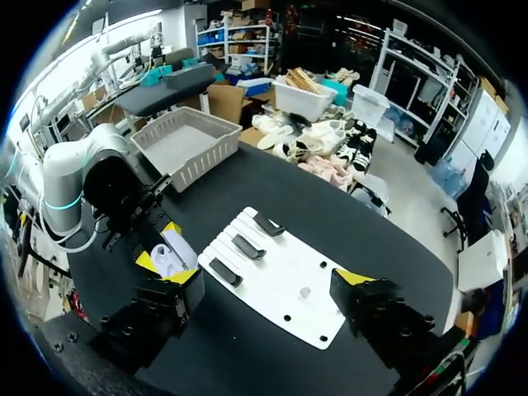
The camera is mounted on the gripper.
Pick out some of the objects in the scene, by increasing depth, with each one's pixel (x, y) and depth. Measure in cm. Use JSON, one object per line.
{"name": "white plastic board", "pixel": [289, 287], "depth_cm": 28.7}
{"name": "gray plastic basket", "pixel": [183, 143], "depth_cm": 52.0}
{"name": "pink cloth", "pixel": [336, 175], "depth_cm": 70.1}
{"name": "black white sneaker", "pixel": [360, 162], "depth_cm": 77.0}
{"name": "white shoe", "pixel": [294, 151], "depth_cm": 78.0}
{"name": "white shoe", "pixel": [331, 134], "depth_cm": 86.3}
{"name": "white storage bin", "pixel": [369, 106], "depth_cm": 96.6}
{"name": "white storage bin", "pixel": [289, 99], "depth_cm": 103.7}

